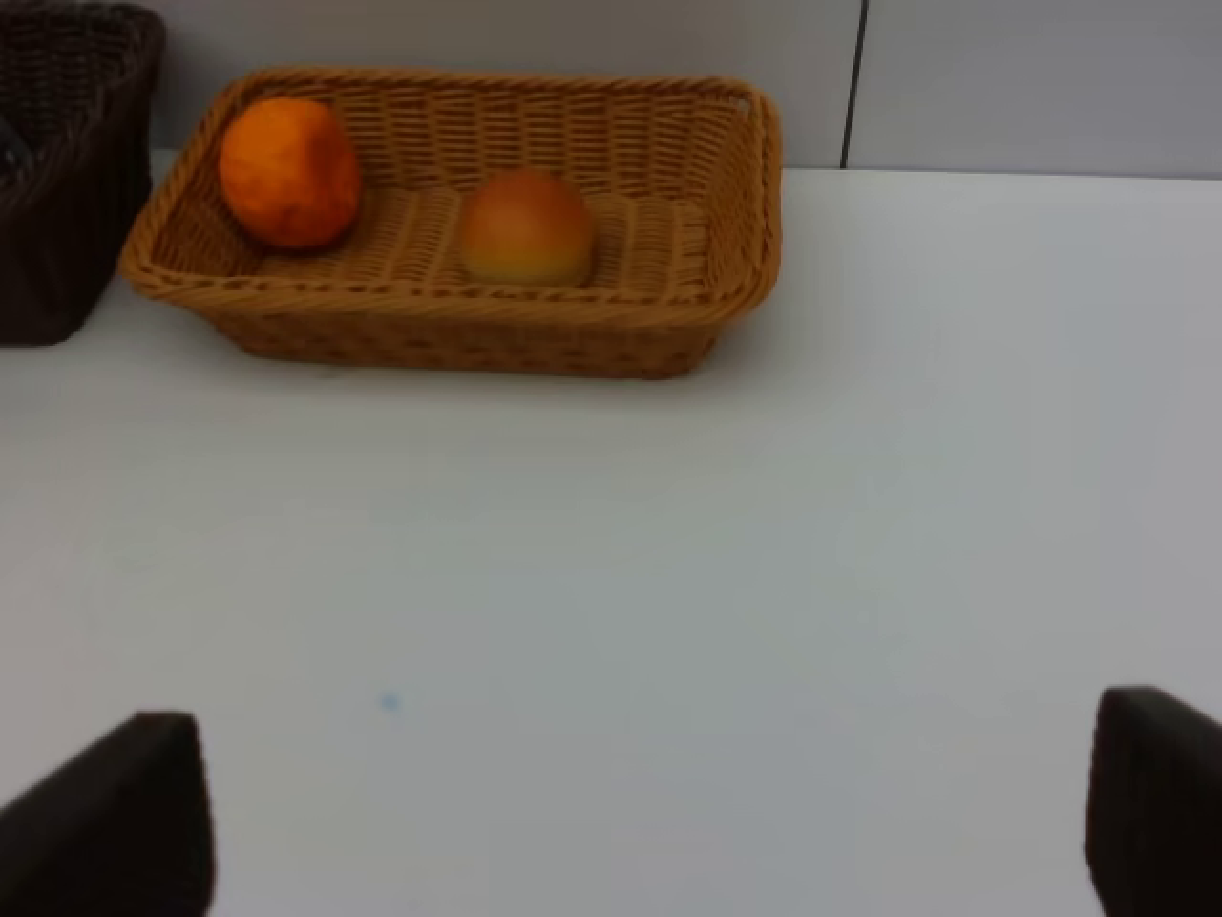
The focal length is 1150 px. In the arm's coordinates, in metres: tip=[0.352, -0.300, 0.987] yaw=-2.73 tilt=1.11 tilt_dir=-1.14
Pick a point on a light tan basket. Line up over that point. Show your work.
Light tan basket: pixel (442, 325)
Spot straight below the gripper: below the image
Gap right in the image ~ -0.085 m
Gap up in the image ~ 0.325 m
Image right, in the arm's axes = (cos(yaw), sin(yaw)) = (cos(-2.73), sin(-2.73)) = (-0.916, -0.400)
Image up, in the arm's axes = (-sin(yaw), cos(yaw)) = (0.400, -0.916)
Move = gap right * image right + gap up * image up = -0.085 * (-0.916, -0.400) + 0.325 * (0.400, -0.916) = (0.208, -0.264) m
Goal = tip + move = (0.352, -0.300) + (0.208, -0.264) = (0.560, -0.564) m
Distance to move = sqrt(0.208**2 + (-0.264)**2) = 0.336 m
Lined up before the move (within 0.02 m)? 0.336 >= 0.02, so no
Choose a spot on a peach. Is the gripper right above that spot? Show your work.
Peach: pixel (526, 228)
Spot straight below the gripper: below the image
Gap right in the image ~ -0.050 m
Gap up in the image ~ 0.387 m
Image right, in the arm's axes = (cos(yaw), sin(yaw)) = (cos(-2.73), sin(-2.73)) = (-0.916, -0.400)
Image up, in the arm's axes = (-sin(yaw), cos(yaw)) = (0.400, -0.916)
Move = gap right * image right + gap up * image up = -0.050 * (-0.916, -0.400) + 0.387 * (0.400, -0.916) = (0.201, -0.334) m
Goal = tip + move = (0.352, -0.300) + (0.201, -0.334) = (0.553, -0.634) m
Distance to move = sqrt(0.201**2 + (-0.334)**2) = 0.390 m
Lined up (within 0.02 m)? 0.390 >= 0.02, so no
